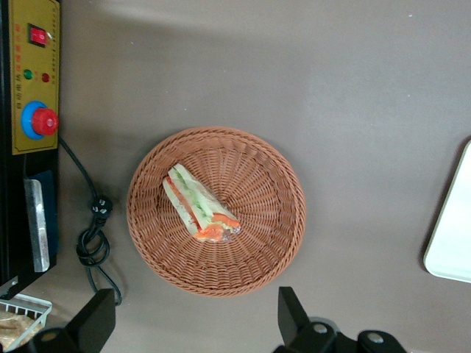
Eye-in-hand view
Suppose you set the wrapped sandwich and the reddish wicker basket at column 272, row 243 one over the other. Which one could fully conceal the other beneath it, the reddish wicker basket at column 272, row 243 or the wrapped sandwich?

The reddish wicker basket

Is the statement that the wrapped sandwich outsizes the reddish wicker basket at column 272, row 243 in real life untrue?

Yes

